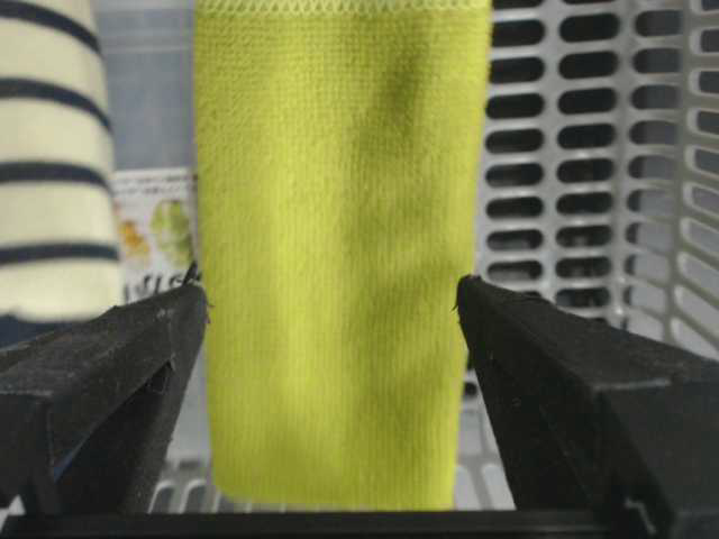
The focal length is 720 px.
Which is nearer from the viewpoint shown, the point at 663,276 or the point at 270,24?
the point at 270,24

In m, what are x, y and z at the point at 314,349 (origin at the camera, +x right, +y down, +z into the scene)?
(-0.010, 0.025, 0.212)

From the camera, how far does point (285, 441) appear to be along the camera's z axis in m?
0.219

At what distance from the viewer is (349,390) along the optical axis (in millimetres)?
214

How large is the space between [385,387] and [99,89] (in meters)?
0.121

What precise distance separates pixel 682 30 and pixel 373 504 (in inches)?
8.53

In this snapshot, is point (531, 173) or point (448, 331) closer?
point (448, 331)

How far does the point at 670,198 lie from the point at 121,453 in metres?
0.254

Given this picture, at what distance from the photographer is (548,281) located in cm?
32.1

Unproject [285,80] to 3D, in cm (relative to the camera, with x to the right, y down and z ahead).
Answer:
(-1.7, -5.1, 19.7)

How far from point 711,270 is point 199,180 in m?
0.210

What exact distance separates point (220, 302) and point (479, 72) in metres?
0.099

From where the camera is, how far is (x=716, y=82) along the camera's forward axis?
0.278m

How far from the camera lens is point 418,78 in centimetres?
19.0

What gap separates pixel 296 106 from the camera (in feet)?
0.654

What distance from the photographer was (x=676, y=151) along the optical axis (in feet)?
0.949

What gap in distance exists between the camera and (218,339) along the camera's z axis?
0.702 feet

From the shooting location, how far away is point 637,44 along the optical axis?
295mm

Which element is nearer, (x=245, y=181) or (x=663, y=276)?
(x=245, y=181)

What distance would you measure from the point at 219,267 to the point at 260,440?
5.5 cm

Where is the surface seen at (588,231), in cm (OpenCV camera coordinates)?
(10.8, -1.5, 31.9)
